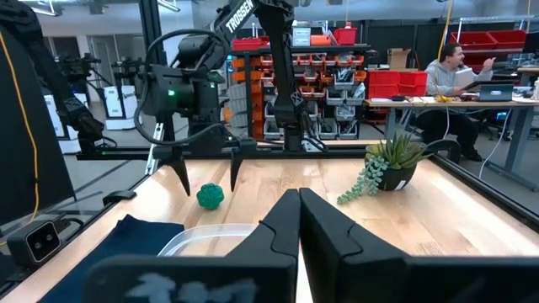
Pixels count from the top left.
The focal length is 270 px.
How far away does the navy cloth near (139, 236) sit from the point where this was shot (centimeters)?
Roughly 38.8 centimeters.
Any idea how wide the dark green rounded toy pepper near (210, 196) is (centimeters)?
Close to 4.1 centimeters.
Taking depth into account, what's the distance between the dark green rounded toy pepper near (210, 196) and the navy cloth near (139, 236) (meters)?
roughly 0.128 meters
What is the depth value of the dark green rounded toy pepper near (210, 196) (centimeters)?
It's roughly 47.3 centimeters from the lens.
